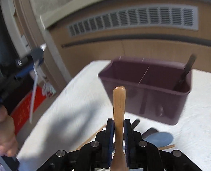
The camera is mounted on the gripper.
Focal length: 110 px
Of the wood spatula near (118, 113) and the bin near (148, 93), nearest the camera position is the wood spatula.
The straight-line distance between point (109, 65) and the wood spatula near (118, 113) is 19 centimeters.
From the viewpoint of this photo, point (165, 11) is 26 centimeters away.
The segment joining the table near (201, 114) and the bin near (148, 93) has a length of 16 centimeters.
Point (128, 78) lies at a distance from point (165, 11) of about 25 centimeters.
The 3D distance between point (112, 113) and point (148, 41) comes to 29 centimeters.
The distance from the camera to the table near (201, 114) comes out to 19 centimeters.
Looking through the camera, point (112, 113) is about 29 centimeters away.
